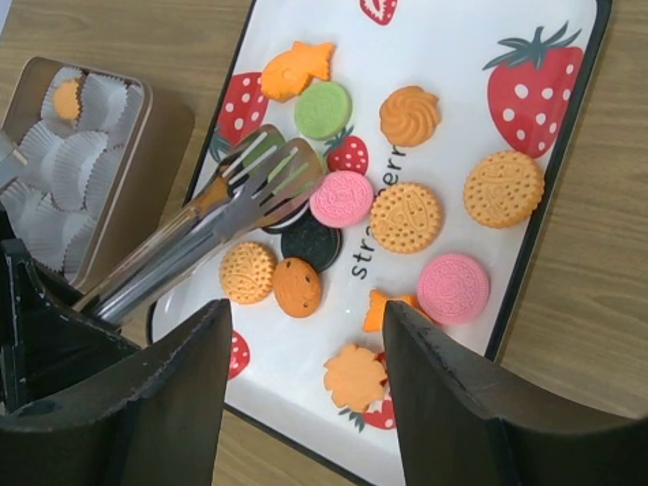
### Estimate depth: pixel (158, 235).
35.1 cm.

### depth from camera for pixel (202, 410)
10.9 cm.

### Please give distance of pixel (310, 68) from pixel (418, 90).
8.8 cm.

### Depth of pixel (418, 90) from the viewer?
36.3 cm.

### How much further away from here is pixel (134, 331) than pixel (624, 396)?
16.9 cm.

### Camera distance of pixel (131, 268)?
34.4 cm.

### Camera-to-pixel (310, 68) range?
40.3 cm.

